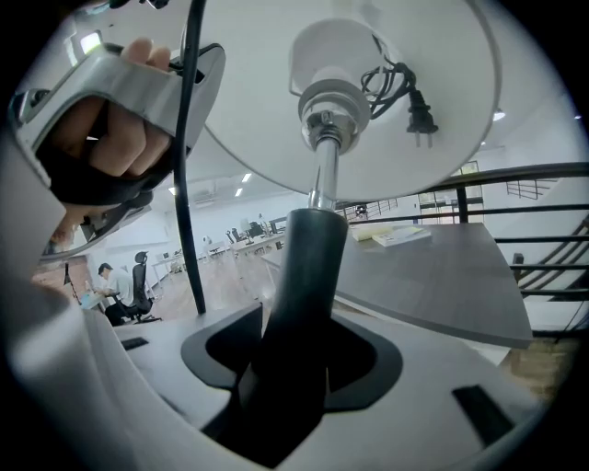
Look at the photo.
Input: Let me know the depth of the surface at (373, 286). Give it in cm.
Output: 35 cm
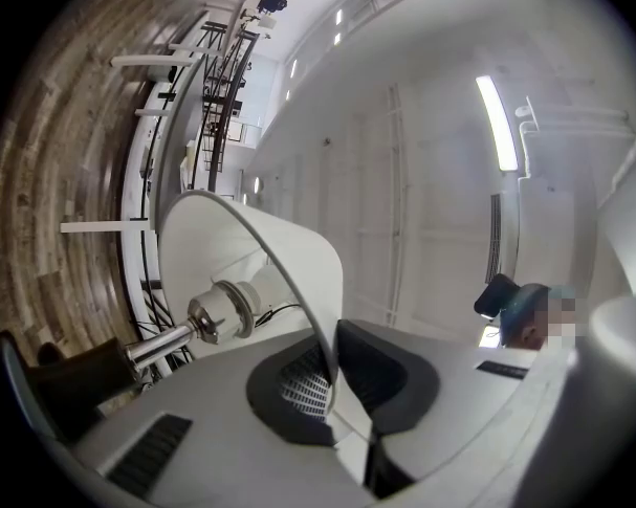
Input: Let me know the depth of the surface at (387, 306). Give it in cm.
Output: 245 cm
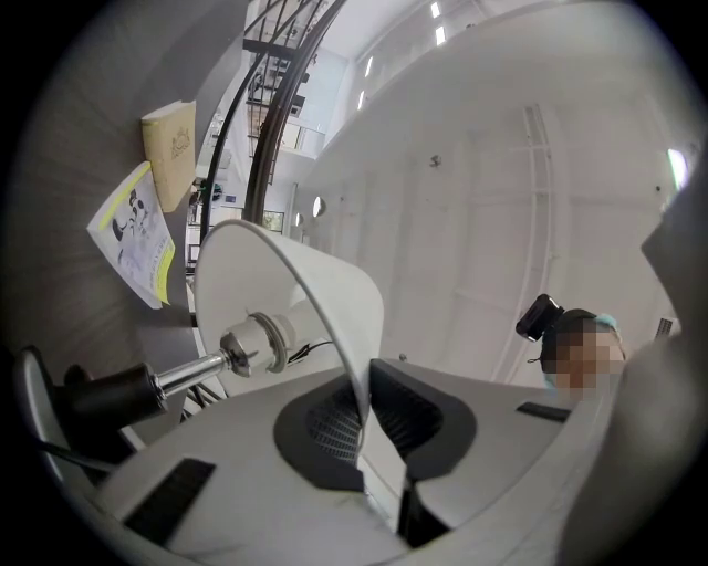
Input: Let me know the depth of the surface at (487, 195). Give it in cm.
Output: 162 cm
